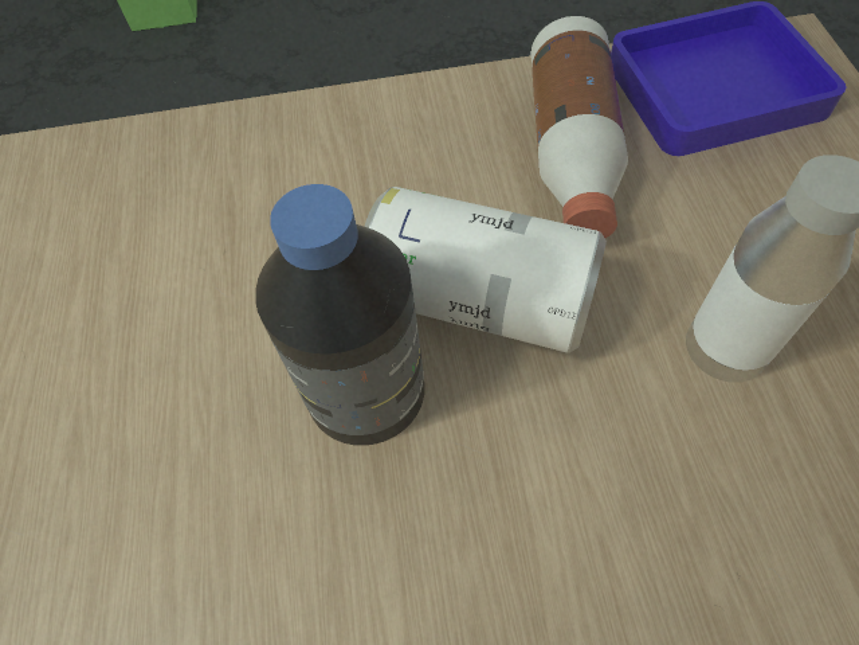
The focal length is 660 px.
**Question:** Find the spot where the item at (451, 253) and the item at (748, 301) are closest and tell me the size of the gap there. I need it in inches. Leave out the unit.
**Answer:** 2.2

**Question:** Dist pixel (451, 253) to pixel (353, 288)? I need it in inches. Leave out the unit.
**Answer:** 3.6

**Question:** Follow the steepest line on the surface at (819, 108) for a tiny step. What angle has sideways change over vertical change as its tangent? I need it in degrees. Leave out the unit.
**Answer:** 0

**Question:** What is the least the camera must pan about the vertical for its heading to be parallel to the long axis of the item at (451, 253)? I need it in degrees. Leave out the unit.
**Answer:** 67

